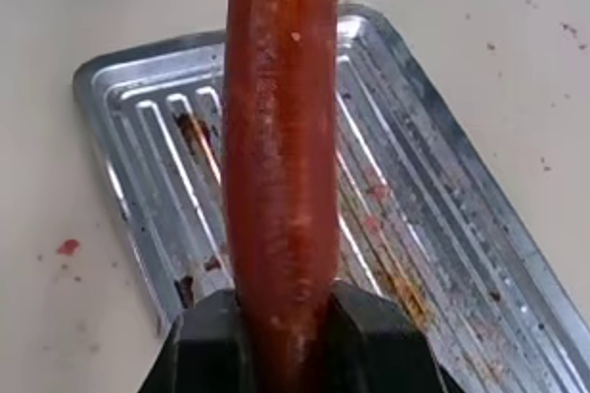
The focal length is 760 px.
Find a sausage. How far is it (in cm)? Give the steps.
Position in the image: (280, 108)
Edge pixels: (228, 230), (338, 230)
Apparent size = 338 - 228 = 110 px
True size ≈ 1.4 cm
Depth = focal length × true size / apparent size = 760 × 1.4 / 110 = 9.7 cm
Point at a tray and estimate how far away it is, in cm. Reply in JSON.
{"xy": [437, 242], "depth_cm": 28.0}
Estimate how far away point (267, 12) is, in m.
0.100
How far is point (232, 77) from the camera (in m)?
0.100
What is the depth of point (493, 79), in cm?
32.9
